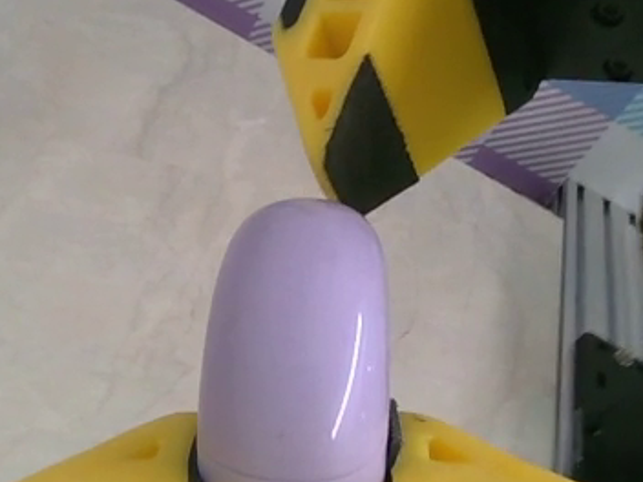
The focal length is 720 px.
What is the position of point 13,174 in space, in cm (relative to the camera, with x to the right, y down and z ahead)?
(-19.2, -4.2, 43.7)

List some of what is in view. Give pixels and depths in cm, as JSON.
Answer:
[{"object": "charging case", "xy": [295, 389], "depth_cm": 6.8}]

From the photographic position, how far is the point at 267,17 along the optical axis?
0.716m

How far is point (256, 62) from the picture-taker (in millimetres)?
634

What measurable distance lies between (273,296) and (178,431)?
23mm

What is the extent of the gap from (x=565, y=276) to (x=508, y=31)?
19.23 inches

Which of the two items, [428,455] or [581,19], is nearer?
[428,455]

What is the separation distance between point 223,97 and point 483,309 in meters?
0.264

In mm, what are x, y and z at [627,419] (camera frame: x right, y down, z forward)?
(190, 110, 461)

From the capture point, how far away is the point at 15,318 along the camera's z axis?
0.376 meters

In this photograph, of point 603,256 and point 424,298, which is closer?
point 424,298

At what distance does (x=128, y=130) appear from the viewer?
506 millimetres

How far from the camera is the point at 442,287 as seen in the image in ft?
1.764

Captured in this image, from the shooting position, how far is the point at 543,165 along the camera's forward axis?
0.729m

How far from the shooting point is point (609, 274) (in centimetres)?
64.2

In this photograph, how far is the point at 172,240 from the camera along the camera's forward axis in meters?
0.457

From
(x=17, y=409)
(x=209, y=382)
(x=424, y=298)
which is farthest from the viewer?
(x=424, y=298)

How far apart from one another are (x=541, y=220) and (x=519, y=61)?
516 mm
